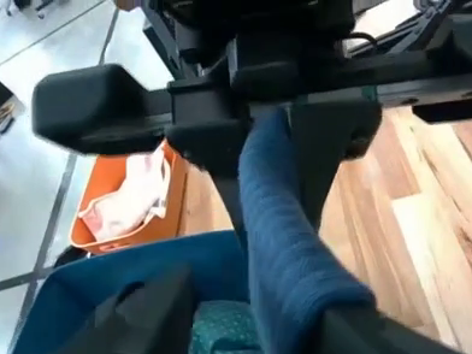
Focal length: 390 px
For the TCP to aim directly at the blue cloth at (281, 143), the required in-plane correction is 1.6 centimetres right and 3.4 centimetres up.
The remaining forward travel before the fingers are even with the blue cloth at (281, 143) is 3.7 centimetres.
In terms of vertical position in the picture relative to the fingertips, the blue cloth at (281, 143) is further up.
